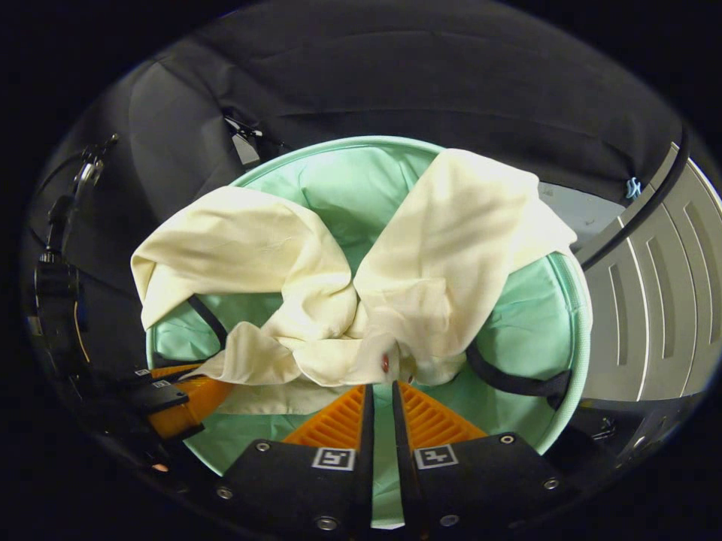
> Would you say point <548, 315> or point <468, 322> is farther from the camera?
point <468, 322>
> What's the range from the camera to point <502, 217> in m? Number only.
0.123
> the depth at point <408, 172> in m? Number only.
0.195
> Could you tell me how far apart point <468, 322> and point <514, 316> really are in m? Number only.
0.033
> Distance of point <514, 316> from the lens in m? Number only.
0.131
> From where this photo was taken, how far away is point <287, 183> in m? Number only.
0.226
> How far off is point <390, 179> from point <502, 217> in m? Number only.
0.119
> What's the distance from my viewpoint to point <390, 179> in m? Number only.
0.208
